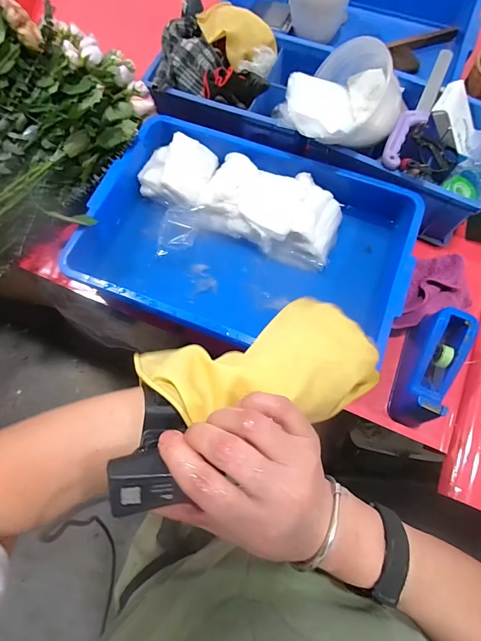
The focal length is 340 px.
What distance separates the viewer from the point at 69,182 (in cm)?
72.8

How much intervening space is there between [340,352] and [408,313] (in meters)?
0.442

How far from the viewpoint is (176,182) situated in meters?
0.696

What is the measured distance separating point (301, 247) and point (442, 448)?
45.4 cm

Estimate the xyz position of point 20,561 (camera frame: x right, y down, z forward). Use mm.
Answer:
(-768, 845, 1202)

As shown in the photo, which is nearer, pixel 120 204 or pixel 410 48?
pixel 120 204

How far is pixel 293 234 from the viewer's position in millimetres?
662

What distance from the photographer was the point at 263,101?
0.717m

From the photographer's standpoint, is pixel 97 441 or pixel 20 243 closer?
pixel 97 441

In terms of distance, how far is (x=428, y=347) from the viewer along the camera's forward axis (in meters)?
0.590

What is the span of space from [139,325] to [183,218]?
1.262ft

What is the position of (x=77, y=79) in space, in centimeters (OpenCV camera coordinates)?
(-31.9, -47.0, 67.0)

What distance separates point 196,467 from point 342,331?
0.175m

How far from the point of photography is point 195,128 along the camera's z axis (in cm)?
72.1

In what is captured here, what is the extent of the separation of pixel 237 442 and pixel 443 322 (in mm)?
533

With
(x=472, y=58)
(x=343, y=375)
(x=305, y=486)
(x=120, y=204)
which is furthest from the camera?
(x=472, y=58)

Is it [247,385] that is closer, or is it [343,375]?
[247,385]

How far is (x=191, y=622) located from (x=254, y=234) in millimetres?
594

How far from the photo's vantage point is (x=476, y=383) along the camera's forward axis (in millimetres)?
654

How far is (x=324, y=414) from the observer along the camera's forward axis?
0.965ft

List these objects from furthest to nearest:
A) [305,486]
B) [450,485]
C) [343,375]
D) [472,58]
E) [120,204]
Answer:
[472,58] > [120,204] > [450,485] > [343,375] > [305,486]

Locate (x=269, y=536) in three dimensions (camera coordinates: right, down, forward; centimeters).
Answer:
(1.6, 11.5, 18.4)

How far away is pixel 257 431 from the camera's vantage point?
0.197m
